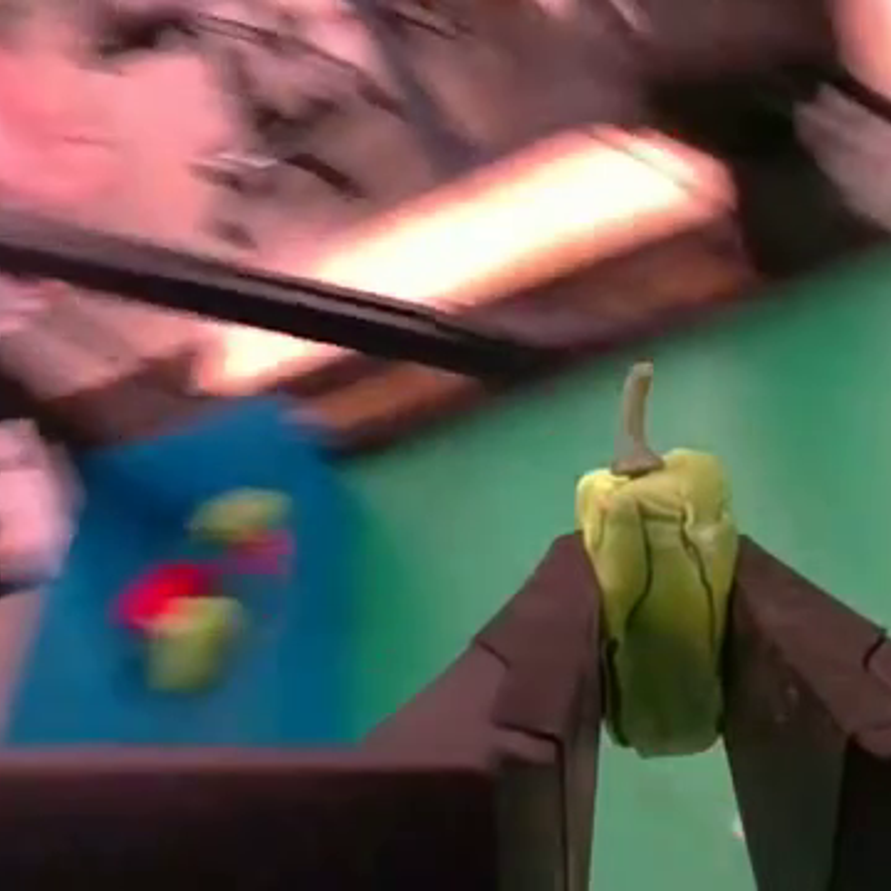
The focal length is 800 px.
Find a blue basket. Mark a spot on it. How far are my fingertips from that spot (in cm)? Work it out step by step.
Where the fingertips would meet: at (632, 579), depth ≈ 10.9 cm
Blue basket: at (85, 704), depth ≈ 34.9 cm
Forward = object depth - fingertip depth = 34.9 - 10.9 = 24.0 cm
Right of the fingertips ≈ -21.8 cm
Down from the fingertips ≈ 9.7 cm
Distance = √(forward² + right² + down²) = √(24.0² + (-21.8)² + 9.7²) = 33.8 cm
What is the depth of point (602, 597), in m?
0.089
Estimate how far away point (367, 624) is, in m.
0.351
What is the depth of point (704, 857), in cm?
25.4
